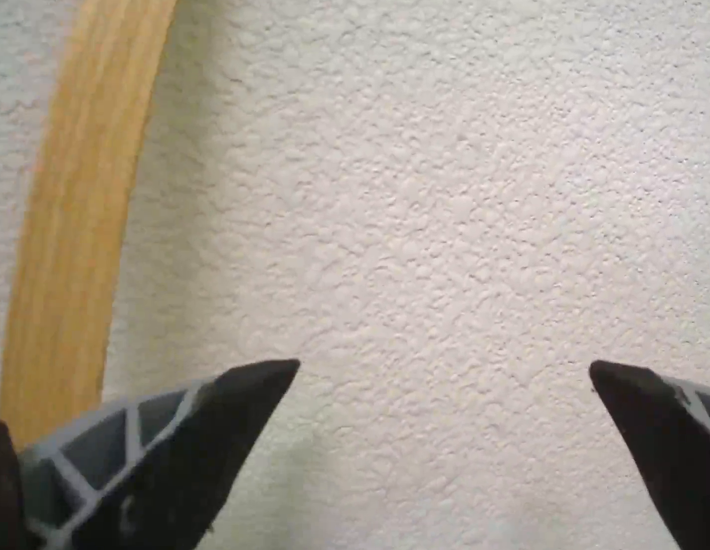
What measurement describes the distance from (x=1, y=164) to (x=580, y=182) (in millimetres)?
188

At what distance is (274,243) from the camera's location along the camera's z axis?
14.8cm

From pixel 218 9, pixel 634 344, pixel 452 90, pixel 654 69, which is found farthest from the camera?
pixel 634 344

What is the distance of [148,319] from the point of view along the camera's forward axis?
0.466 ft

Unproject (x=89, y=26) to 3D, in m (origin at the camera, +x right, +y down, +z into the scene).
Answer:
(-0.058, -0.052, 0.100)

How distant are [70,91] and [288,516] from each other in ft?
0.456

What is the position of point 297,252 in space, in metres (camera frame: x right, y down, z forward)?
(-0.018, -0.006, 0.151)

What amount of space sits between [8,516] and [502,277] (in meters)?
0.153

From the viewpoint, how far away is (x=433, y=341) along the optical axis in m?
0.168

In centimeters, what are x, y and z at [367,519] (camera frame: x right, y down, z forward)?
(0.3, 8.7, 17.3)

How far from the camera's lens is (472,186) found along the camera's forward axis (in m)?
0.163

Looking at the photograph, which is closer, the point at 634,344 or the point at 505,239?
the point at 505,239

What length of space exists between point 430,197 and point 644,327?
0.121m

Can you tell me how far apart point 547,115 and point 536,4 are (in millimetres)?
41

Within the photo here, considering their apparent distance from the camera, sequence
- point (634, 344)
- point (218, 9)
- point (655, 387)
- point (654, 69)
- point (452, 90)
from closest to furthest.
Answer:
point (655, 387) → point (218, 9) → point (452, 90) → point (654, 69) → point (634, 344)

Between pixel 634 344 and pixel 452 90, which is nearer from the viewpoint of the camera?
pixel 452 90

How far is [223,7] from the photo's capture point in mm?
133

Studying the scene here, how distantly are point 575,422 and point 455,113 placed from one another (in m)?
0.137

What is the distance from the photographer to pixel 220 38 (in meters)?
0.134

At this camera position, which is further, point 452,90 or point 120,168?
point 452,90

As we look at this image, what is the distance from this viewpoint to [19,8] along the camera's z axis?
0.118 meters

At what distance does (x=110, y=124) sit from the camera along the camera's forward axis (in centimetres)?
10.2

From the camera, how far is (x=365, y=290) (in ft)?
0.520
